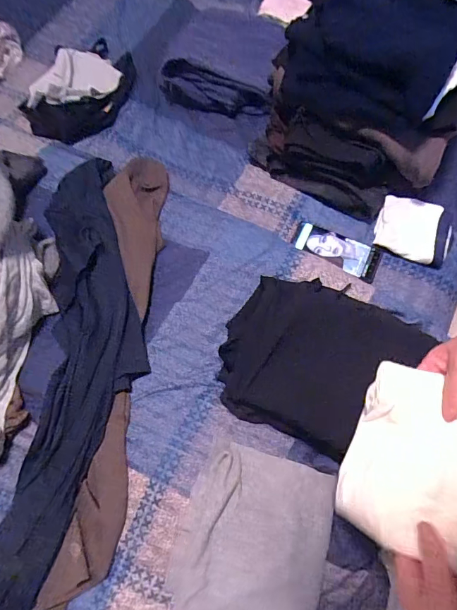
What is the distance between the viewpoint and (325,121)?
0.721 meters

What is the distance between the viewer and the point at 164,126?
2.958 feet

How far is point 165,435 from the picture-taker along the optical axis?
1.887 ft

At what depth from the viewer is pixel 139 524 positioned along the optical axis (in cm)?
54.3

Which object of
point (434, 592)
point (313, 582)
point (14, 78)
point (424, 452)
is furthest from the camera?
point (14, 78)

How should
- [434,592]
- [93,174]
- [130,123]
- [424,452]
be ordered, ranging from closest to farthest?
[434,592] < [424,452] < [93,174] < [130,123]

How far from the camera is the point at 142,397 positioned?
0.609 m

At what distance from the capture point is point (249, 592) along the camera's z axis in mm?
488

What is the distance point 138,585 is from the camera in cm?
51.9

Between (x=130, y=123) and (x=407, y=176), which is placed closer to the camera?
(x=407, y=176)

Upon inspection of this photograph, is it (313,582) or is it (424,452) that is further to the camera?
(313,582)

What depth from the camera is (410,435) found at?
1.382ft

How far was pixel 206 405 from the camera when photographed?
59.7 cm

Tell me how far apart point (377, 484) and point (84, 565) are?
0.388 meters

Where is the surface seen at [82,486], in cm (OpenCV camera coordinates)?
(-20.1, 25.0, 56.5)

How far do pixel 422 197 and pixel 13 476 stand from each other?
82.0 centimetres

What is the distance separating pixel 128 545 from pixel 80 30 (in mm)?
1181

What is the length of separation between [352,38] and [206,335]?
52.3 centimetres

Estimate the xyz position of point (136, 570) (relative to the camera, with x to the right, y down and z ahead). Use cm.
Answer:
(-11.8, 34.0, 52.5)

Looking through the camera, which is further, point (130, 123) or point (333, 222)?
point (130, 123)

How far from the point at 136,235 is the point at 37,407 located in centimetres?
32.2

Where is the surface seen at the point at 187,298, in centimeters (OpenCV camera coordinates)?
(-6.8, -1.0, 68.6)

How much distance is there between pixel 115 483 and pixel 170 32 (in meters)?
1.011
